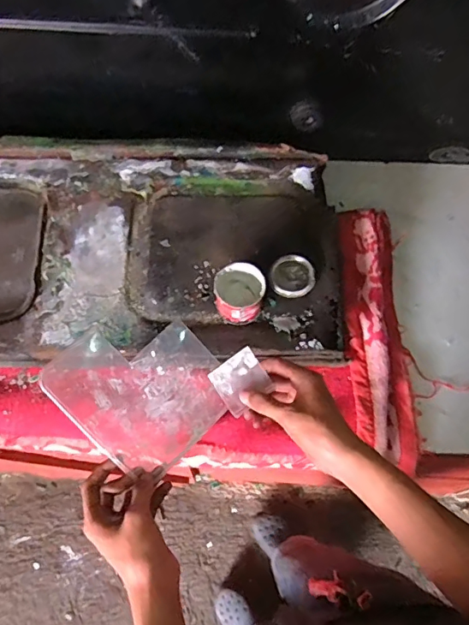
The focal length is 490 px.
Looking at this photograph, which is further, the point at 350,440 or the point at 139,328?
the point at 139,328

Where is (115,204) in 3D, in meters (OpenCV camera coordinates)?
(-0.197, -0.176, 0.817)

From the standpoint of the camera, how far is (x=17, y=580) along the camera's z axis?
120.7 centimetres

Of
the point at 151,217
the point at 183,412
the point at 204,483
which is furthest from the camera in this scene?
the point at 204,483

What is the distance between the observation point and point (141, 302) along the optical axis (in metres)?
0.75

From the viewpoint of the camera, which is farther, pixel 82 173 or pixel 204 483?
pixel 204 483

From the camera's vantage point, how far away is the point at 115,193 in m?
0.82

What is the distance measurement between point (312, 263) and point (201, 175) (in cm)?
24.4

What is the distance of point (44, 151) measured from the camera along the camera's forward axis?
845 millimetres

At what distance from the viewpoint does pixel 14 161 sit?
0.84m

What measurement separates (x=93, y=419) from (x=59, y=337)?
0.27 meters

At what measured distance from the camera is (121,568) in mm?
424

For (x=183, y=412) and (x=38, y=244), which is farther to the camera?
(x=38, y=244)

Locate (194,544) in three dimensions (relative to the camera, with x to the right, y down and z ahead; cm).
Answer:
(-10.9, 63.6, 127.7)

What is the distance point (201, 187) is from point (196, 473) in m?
0.83

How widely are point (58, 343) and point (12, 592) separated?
2.930ft

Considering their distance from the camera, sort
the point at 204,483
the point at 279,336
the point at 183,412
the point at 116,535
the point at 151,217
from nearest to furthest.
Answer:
1. the point at 116,535
2. the point at 183,412
3. the point at 279,336
4. the point at 151,217
5. the point at 204,483

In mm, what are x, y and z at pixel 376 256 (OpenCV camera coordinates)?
(233, -90, 815)

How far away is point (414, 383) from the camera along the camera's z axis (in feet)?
2.58

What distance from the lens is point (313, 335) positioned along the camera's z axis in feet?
2.41

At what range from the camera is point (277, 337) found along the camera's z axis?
28.79 inches

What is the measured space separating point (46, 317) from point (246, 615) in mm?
914

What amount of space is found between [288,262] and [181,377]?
12.63 inches
